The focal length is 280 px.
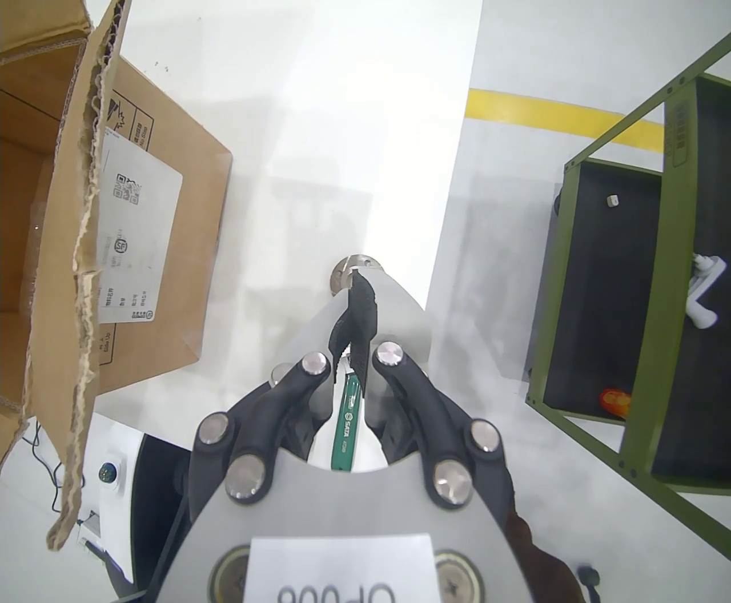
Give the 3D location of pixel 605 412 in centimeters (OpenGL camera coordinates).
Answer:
(63.8, -29.8, -64.4)

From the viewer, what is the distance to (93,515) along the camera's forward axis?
1023 mm

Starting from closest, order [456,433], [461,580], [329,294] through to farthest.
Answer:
[461,580] < [456,433] < [329,294]

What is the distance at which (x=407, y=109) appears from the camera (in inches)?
10.56

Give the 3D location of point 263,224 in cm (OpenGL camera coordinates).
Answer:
(-9.7, 7.5, -29.3)

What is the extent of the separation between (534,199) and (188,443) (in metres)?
0.999

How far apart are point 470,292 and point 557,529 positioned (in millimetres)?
768

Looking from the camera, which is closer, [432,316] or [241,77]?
[241,77]

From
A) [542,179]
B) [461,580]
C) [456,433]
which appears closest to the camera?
[461,580]

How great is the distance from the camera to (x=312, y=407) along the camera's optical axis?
88 mm

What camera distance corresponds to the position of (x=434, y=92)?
0.264m

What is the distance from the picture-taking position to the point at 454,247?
830 mm

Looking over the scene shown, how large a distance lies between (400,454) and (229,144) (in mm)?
342

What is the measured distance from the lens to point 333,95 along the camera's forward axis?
281mm

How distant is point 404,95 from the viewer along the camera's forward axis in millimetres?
269

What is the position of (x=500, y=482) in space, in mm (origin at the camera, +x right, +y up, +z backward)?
(34, -43, -61)

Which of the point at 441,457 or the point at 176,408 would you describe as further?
the point at 176,408

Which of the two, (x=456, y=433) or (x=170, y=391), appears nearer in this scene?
(x=456, y=433)

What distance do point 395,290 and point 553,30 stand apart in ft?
4.200

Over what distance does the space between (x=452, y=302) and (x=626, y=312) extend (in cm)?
44.7

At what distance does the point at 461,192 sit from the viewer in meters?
0.831

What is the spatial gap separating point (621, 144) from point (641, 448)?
90.9 cm

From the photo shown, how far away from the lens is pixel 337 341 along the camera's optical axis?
0.108 metres
